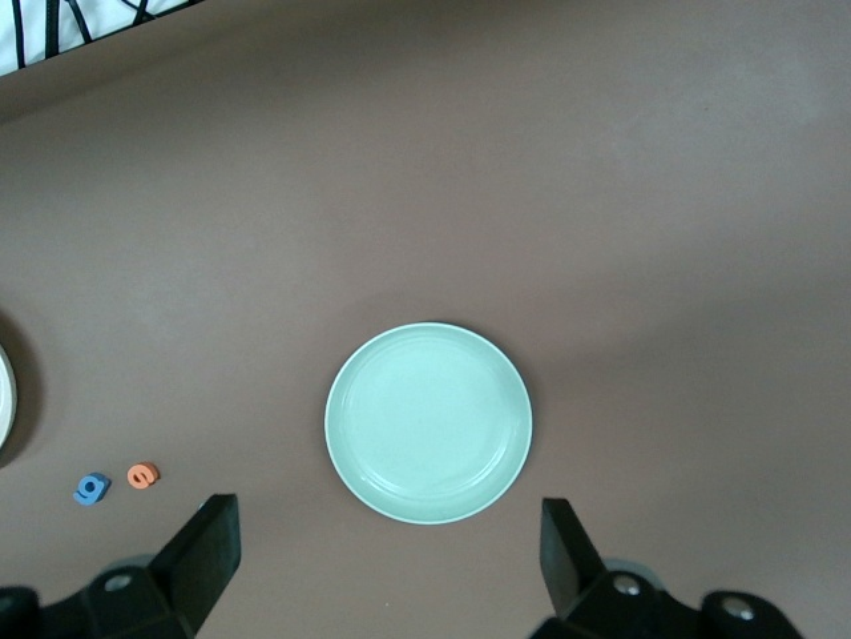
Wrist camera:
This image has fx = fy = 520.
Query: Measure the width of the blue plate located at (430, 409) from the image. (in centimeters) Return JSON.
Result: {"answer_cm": 19.8}
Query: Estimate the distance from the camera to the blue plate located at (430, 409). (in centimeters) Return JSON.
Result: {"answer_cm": 51.1}
